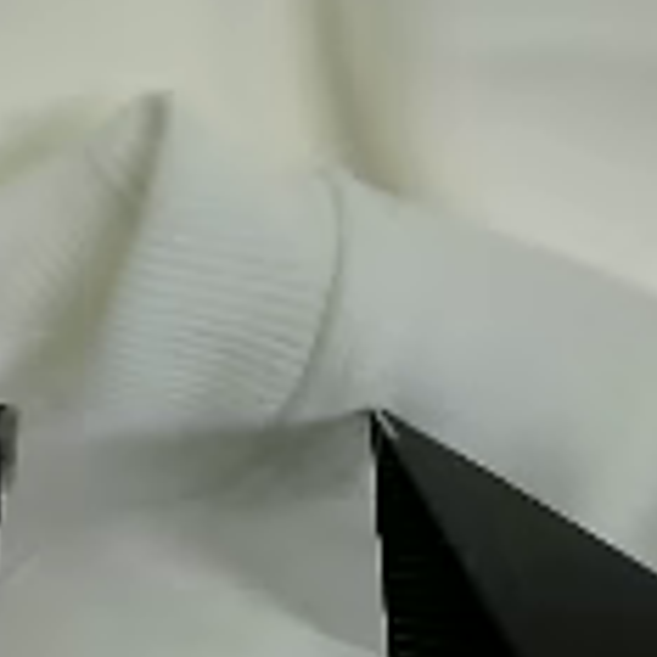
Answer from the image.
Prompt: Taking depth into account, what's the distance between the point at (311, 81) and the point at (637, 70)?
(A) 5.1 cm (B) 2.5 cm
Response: (A) 5.1 cm

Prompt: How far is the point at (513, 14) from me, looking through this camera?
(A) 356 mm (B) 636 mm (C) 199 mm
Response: (C) 199 mm

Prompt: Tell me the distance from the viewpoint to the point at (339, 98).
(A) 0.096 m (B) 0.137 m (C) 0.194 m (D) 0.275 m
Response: (C) 0.194 m

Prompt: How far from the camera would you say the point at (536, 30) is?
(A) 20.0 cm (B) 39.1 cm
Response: (A) 20.0 cm

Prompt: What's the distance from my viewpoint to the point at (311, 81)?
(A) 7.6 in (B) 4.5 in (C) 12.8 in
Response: (A) 7.6 in

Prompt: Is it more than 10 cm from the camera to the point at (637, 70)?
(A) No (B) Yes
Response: (B) Yes

